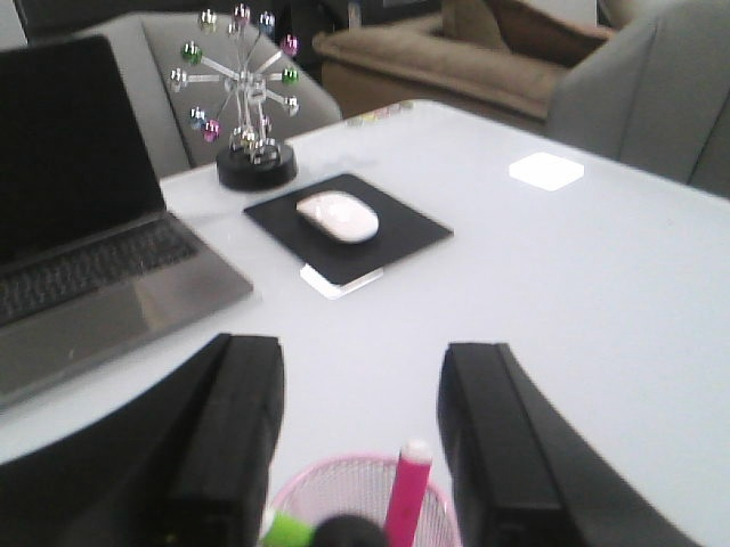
the spot at pixel (574, 380) farther than the spot at pixel (274, 487) by = 2.7 inches
spatial distance the spot at pixel (138, 196) to the spot at pixel (574, 380) = 19.6 inches
the spot at pixel (423, 210) distance to camera = 26.2 inches
the spot at pixel (697, 435) z-depth = 15.7 inches
the spot at pixel (138, 196) distance from viewpoint = 25.4 inches
the spot at pixel (136, 52) distance from viewpoint = 34.8 inches
estimated depth of the spot at pixel (431, 65) = 59.7 inches
d(the spot at pixel (431, 65), the spot at pixel (423, 210)) = 38.1 inches
